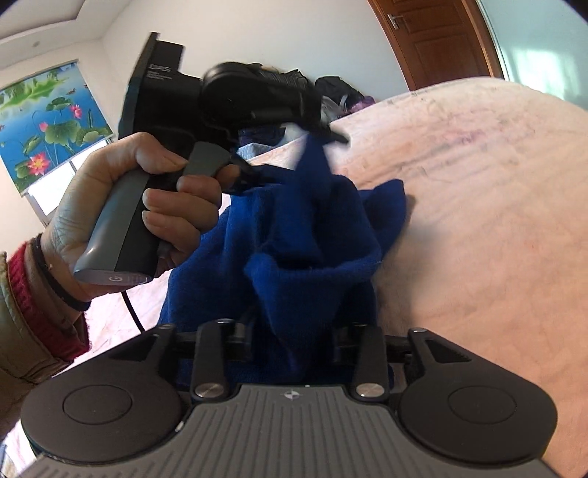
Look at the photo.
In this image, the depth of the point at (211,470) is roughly 1.3 in.
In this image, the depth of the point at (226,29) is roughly 73.3 in.
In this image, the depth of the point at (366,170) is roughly 12.2 in.
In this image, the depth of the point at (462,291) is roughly 5.0 in.
